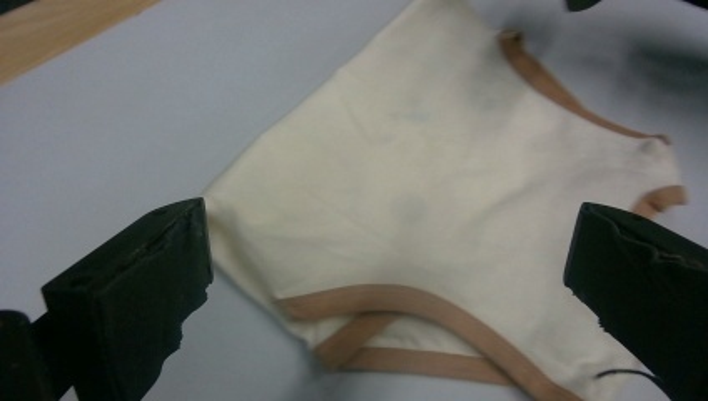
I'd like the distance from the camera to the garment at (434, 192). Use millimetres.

approximately 215 millimetres

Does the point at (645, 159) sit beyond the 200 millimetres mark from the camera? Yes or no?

yes

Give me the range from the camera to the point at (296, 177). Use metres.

approximately 0.210 metres

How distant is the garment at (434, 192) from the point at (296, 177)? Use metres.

approximately 0.082 metres

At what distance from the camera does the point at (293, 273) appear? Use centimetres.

approximately 18.1 centimetres

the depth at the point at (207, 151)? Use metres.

approximately 0.213 metres

